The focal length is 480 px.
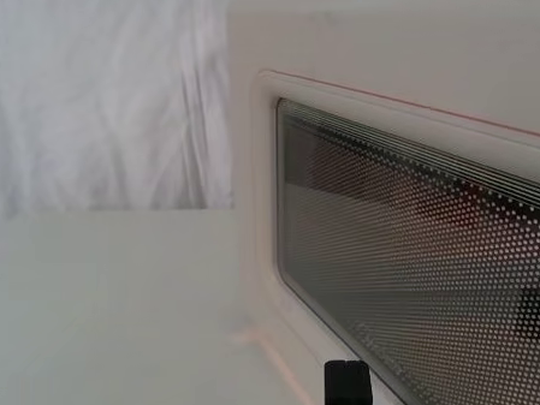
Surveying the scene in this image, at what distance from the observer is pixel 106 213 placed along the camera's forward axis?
0.649 meters

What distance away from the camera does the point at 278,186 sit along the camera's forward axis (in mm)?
302

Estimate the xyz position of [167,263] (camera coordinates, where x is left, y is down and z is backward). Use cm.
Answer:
(10.7, 6.5, -52.0)

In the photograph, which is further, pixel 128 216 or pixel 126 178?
pixel 126 178

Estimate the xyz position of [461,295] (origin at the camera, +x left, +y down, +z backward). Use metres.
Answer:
(-0.072, 0.035, -0.173)

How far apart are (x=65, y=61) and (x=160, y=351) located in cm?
44.1

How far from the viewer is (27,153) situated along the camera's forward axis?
694 millimetres

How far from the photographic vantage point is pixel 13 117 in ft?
2.224

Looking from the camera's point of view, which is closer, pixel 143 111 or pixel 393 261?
pixel 393 261

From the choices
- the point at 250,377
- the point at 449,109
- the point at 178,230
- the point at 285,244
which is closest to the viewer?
the point at 449,109

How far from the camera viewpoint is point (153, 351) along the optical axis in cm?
39.0

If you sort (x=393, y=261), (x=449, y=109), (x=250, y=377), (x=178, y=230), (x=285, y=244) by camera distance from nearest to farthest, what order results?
(x=449, y=109) → (x=393, y=261) → (x=285, y=244) → (x=250, y=377) → (x=178, y=230)

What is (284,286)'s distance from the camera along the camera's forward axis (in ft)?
1.034

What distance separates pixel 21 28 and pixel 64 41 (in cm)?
5.4

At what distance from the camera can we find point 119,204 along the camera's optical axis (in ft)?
2.345

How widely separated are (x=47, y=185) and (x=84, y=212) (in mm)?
98

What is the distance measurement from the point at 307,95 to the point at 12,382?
0.302 m

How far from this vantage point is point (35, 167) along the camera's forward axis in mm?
701

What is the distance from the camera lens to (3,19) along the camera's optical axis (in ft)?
2.096

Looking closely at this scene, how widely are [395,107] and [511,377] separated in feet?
0.355

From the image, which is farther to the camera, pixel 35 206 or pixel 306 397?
pixel 35 206

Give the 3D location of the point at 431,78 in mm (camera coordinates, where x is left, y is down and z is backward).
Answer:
(-57, -44, -164)

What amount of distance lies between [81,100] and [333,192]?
529mm
